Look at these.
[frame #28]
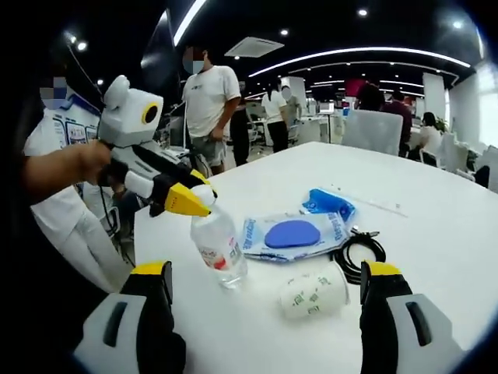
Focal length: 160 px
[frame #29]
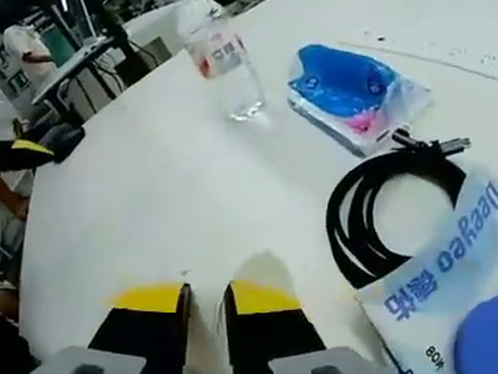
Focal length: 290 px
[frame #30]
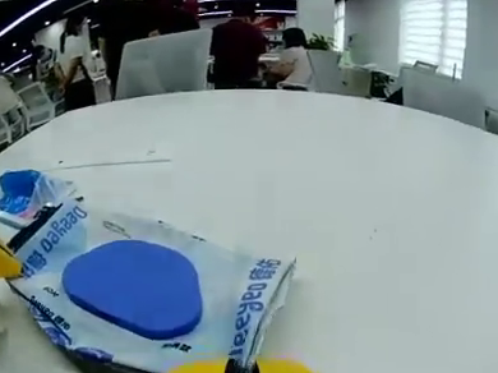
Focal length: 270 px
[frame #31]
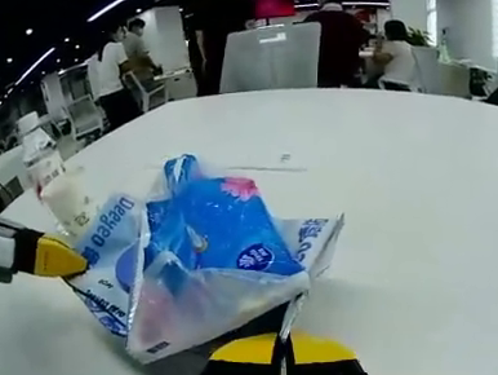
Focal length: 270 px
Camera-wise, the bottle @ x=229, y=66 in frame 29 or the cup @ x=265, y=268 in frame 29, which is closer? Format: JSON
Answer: {"estimate": "cup"}
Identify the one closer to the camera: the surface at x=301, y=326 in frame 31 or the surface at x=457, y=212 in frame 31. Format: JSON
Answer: {"estimate": "surface at x=301, y=326 in frame 31"}
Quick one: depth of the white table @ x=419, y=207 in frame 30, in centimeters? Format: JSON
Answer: {"estimate_cm": 30.1}
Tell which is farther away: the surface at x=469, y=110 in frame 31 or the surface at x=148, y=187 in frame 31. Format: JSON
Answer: {"estimate": "surface at x=469, y=110 in frame 31"}
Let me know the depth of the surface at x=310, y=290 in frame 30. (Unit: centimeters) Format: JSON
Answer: {"estimate_cm": 19.2}
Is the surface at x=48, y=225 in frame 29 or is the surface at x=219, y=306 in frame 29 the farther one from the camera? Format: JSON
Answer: {"estimate": "surface at x=48, y=225 in frame 29"}
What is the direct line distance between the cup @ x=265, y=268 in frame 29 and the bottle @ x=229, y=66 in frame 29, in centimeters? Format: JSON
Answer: {"estimate_cm": 20.5}
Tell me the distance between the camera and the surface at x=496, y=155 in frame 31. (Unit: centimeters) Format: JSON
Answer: {"estimate_cm": 32.8}
